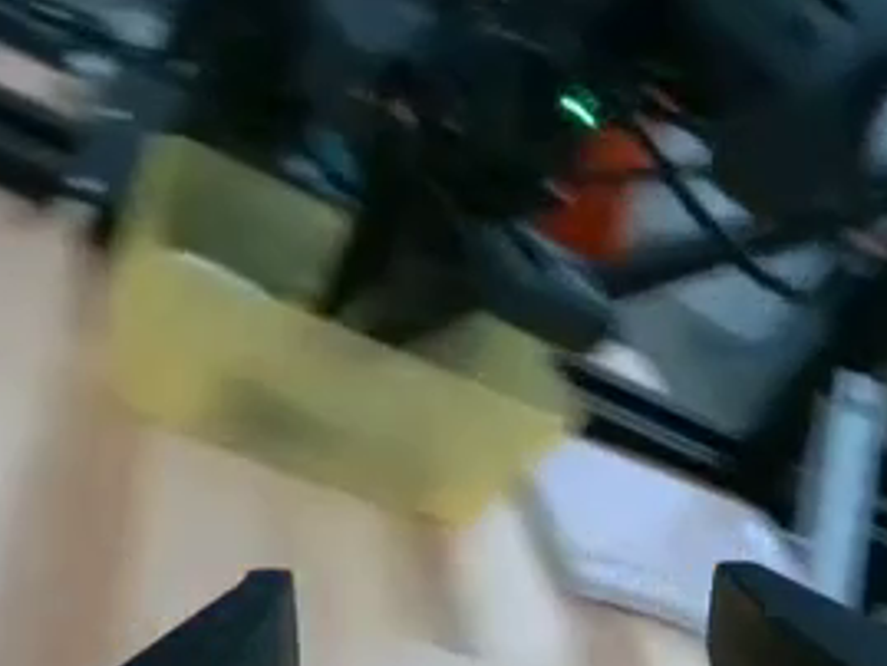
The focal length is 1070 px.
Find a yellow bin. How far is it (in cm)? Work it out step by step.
Location: (420, 430)
Endpoints: (117, 255), (550, 450)
Apparent span = sqrt((550 - 117)**2 + (450 - 255)**2) = 475 px
Physical span ~ 18.1 cm
Depth = focal length * physical span / apparent span = 1070 * 18.1 / 475 = 40.8 cm
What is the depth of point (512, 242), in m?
0.36
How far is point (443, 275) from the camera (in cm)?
38.4
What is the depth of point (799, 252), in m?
0.55
